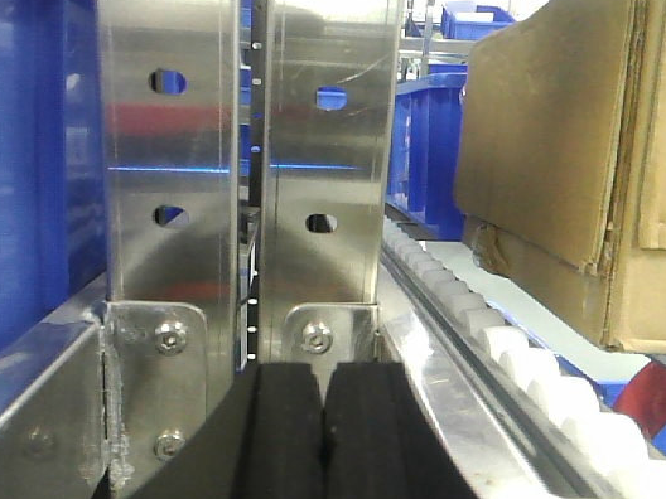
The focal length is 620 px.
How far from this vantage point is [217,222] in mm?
230

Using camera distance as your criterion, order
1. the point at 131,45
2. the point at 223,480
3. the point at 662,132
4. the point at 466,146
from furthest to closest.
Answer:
the point at 466,146, the point at 662,132, the point at 131,45, the point at 223,480

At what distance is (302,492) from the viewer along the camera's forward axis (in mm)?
76

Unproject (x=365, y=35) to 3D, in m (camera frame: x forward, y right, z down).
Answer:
(0.218, 0.011, -0.075)

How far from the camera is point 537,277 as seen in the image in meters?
0.42

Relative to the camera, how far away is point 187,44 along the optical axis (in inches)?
7.46

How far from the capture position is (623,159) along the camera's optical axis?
309mm

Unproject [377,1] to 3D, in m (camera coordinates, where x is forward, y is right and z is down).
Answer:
(0.221, 0.016, -0.088)

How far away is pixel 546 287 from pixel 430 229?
29.6 centimetres

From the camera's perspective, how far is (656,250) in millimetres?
314

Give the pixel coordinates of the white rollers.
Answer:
[529, 373]

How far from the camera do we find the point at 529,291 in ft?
1.42

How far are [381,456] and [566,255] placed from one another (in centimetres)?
30.8

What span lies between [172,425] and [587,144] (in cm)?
24.7

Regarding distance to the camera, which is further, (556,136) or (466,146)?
(466,146)

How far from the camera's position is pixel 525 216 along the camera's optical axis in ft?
1.40

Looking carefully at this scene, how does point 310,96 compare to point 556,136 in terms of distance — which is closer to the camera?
point 310,96

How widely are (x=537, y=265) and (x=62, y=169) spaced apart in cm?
29.5
